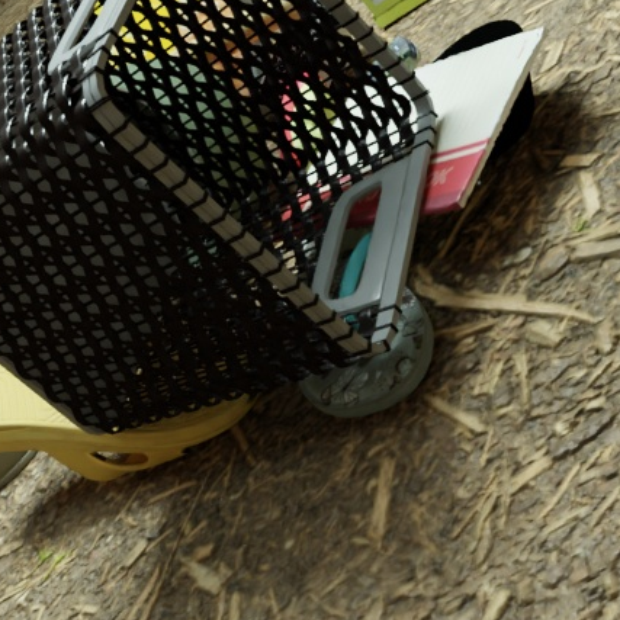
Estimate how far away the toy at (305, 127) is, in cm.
117.3
